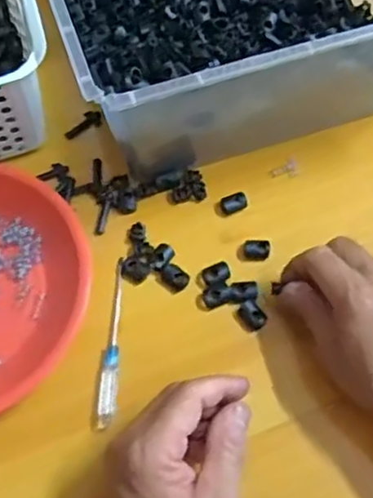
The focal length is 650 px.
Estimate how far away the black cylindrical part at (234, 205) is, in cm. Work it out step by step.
Edge pixels: (218, 210), (247, 198)
Physical size ≈ 2.5 cm
Size in pixels = √((247 - 218)² + (210 - 198)²) = 31 px
Depth = focal length · physical size / size in pixels = 650 · 2.5 / 31 = 52.4 cm
